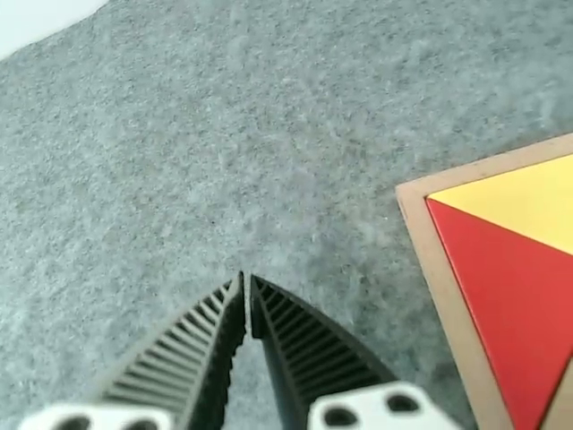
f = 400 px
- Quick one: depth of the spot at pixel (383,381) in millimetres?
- 80 mm
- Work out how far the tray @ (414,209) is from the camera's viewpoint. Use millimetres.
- 163 mm
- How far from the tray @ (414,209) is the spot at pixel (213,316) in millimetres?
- 97 mm
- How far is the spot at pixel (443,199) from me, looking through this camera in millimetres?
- 160 mm
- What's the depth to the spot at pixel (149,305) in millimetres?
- 185 mm
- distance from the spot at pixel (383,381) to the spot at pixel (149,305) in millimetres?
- 133 mm
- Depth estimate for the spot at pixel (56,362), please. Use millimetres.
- 187 mm
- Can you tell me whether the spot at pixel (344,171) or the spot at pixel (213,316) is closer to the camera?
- the spot at pixel (213,316)
